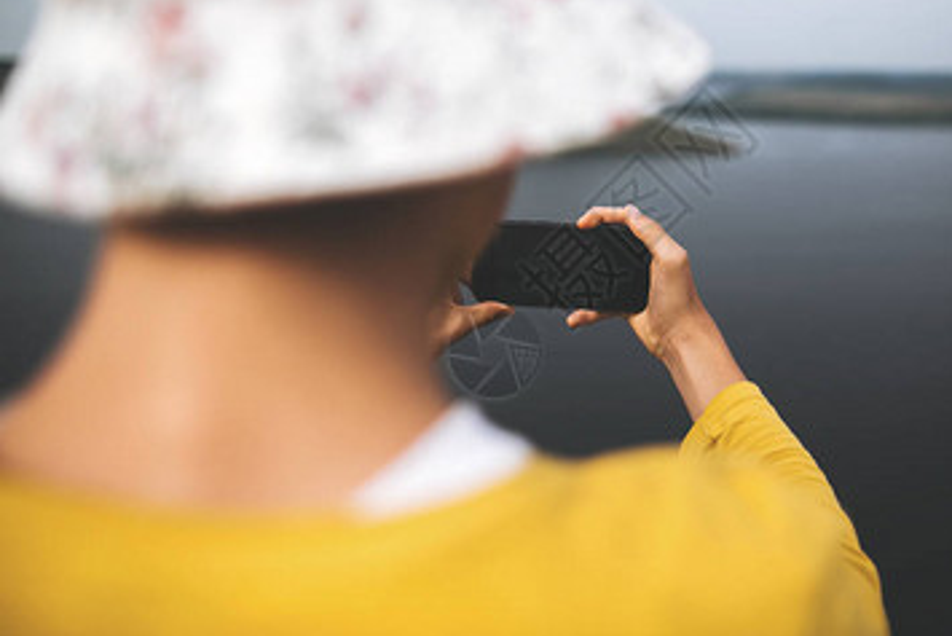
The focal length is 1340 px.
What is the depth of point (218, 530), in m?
0.633
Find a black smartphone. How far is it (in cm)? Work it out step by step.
Pixel: (564, 267)
Edge pixels: (476, 264), (647, 272)
Apparent span = √((647 − 476)² + (272 − 264)²) = 171 px
Real span ≈ 13.5 cm
Depth = focal length × real span / apparent span = 1340 × 13.5 / 171 = 105.8 cm
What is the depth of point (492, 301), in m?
1.087
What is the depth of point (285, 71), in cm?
61.6
